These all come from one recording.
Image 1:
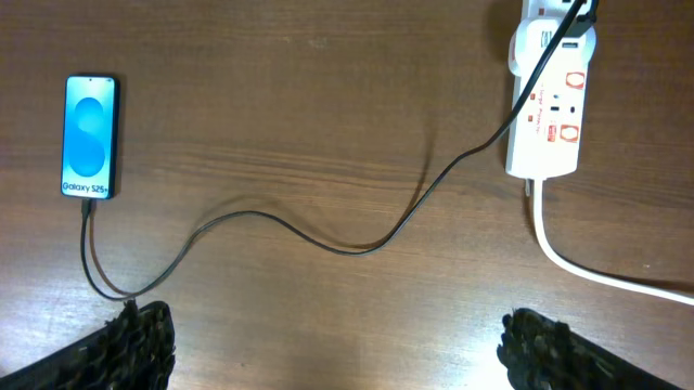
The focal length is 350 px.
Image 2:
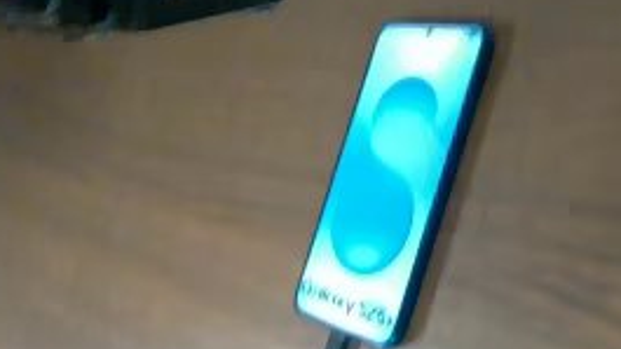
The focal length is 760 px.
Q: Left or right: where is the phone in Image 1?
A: Left.
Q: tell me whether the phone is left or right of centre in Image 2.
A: Right.
